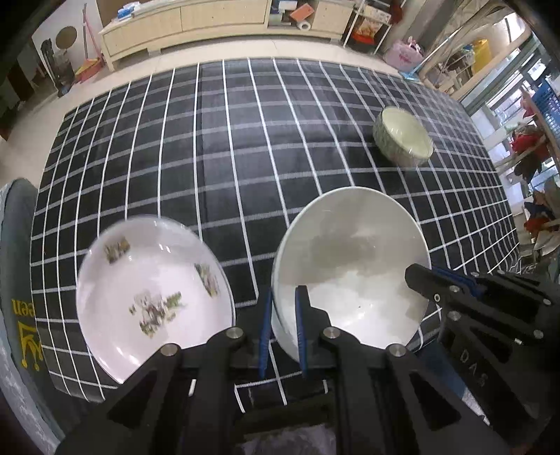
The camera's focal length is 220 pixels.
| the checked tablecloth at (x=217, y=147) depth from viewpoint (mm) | 252 |
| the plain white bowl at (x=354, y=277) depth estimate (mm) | 167 |
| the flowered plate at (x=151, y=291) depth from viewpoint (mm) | 190 |
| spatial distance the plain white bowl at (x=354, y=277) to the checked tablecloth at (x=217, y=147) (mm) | 223 |
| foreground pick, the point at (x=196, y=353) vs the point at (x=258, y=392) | point at (x=196, y=353) |
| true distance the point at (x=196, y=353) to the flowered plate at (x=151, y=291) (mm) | 164 |
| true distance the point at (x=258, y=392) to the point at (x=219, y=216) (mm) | 200 |
